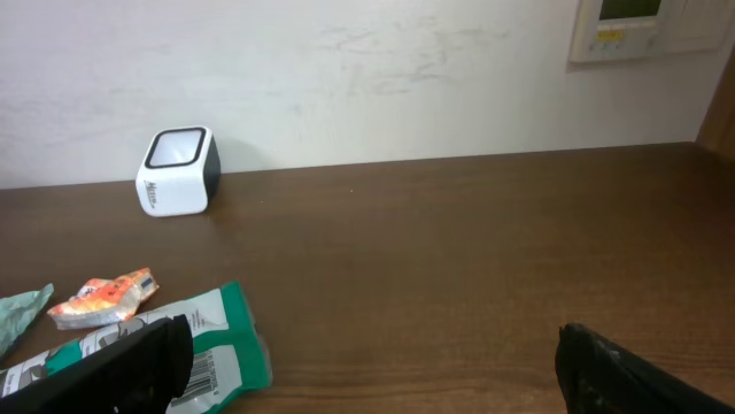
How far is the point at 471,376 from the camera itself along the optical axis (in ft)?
0.89

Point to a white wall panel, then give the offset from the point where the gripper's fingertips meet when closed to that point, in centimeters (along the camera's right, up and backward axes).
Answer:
(635, 28), offset (38.0, 28.3, -42.1)

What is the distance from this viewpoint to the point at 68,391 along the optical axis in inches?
2.39

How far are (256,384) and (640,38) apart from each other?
2.127 feet

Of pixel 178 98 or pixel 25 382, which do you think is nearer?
pixel 25 382

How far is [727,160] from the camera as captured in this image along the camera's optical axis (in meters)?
0.56

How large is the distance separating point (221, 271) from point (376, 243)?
0.569 ft

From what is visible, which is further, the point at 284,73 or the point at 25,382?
the point at 284,73

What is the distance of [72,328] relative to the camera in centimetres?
33.5

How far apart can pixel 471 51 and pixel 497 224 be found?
0.872 ft

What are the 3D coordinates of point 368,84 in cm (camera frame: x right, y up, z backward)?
(0.6, 18.4, -56.5)

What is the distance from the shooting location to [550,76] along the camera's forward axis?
0.56 metres

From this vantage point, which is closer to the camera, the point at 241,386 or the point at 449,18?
the point at 241,386

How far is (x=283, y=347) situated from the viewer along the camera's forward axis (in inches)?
12.11

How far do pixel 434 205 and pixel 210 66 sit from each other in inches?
15.12

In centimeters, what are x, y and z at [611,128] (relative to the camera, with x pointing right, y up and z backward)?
(40.5, 12.7, -60.4)

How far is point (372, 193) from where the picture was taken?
0.54 m

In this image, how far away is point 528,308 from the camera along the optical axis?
32.6 centimetres
